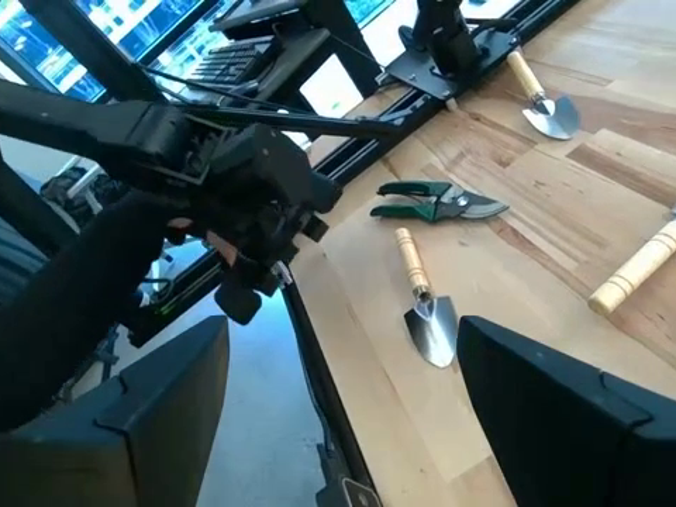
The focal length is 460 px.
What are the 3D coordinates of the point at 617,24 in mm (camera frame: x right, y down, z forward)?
(326, -268, 551)

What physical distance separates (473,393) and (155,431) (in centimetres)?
6.7

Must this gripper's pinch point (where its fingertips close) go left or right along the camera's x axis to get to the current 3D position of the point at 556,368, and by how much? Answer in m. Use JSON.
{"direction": "right", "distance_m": 0.033}

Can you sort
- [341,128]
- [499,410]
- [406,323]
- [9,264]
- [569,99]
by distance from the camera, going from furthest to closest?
[9,264] → [341,128] → [569,99] → [406,323] → [499,410]

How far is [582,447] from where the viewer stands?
6.8 centimetres

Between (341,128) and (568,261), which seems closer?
(568,261)

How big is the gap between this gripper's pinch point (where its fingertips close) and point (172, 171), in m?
0.268

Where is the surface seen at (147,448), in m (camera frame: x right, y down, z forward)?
(-0.027, 0.027, 0.061)

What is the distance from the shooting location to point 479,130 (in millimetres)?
572

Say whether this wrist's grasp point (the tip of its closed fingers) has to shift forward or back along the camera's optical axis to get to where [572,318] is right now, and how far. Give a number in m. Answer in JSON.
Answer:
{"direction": "forward", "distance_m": 0.252}

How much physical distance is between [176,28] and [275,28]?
255.9cm

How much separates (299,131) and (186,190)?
0.290m

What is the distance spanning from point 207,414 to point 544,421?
6.0 centimetres

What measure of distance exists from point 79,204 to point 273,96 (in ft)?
5.936

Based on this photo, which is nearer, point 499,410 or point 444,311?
point 499,410

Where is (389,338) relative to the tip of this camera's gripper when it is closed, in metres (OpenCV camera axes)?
(0.046, 0.064, 0.337)

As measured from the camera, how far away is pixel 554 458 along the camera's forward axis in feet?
0.244

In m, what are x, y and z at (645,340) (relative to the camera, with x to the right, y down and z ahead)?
(0.211, 0.060, 0.325)

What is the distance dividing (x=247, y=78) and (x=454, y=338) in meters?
0.811

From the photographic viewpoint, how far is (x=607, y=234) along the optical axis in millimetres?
390

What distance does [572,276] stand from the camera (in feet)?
1.257

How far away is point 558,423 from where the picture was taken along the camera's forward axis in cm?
7.3

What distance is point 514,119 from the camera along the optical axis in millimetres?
548

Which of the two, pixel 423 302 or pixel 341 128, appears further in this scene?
pixel 341 128

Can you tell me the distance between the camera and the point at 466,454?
0.341 m

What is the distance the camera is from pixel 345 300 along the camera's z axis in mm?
515

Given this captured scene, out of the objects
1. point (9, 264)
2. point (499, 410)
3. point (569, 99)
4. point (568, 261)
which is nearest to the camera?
point (499, 410)
